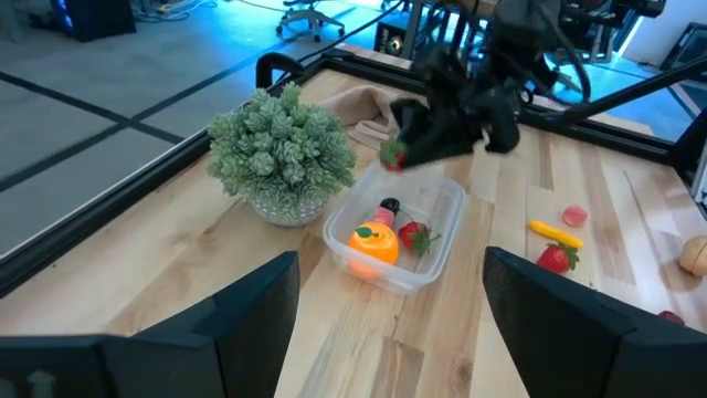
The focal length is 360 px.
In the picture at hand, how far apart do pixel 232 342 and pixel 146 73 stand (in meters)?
3.11

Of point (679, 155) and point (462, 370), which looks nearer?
point (462, 370)

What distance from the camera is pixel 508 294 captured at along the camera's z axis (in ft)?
0.30

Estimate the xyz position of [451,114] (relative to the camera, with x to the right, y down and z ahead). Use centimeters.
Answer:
(9.9, -9.3, 37.7)

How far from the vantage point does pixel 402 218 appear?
457mm

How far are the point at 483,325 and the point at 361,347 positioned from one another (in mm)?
127

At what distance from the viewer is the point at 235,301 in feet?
0.24

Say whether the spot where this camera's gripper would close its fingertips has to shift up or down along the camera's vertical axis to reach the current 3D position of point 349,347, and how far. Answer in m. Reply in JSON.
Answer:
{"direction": "down", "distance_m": 0.111}

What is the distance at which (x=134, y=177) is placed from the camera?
420 millimetres

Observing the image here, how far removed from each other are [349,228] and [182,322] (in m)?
0.36

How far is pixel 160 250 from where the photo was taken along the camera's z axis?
370mm

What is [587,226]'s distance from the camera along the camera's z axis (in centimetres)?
49.8

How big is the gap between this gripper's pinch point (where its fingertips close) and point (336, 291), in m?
0.27

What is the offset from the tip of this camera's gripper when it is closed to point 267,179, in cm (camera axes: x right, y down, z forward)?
(-9.6, -4.1, 23.6)

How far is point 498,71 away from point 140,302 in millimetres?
432

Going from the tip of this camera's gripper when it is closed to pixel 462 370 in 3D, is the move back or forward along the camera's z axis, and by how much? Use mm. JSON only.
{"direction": "forward", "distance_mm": 208}

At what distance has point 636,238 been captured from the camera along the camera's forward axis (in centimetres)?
49.4

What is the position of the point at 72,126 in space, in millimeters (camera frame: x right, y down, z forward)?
(-1601, -428, 1992)

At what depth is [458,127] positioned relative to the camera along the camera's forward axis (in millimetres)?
374

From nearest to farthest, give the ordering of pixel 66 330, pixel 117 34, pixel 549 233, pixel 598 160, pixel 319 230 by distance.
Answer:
pixel 66 330 < pixel 319 230 < pixel 549 233 < pixel 598 160 < pixel 117 34

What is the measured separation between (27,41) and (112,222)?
3496 millimetres

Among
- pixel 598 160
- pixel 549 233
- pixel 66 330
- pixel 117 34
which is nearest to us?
pixel 66 330

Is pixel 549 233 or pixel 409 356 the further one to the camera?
pixel 549 233

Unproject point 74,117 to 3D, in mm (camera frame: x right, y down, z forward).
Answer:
(-1644, -495, 2061)

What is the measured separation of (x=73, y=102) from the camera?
2190mm

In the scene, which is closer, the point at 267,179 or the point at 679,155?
the point at 267,179

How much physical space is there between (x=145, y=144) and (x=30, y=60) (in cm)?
144.9
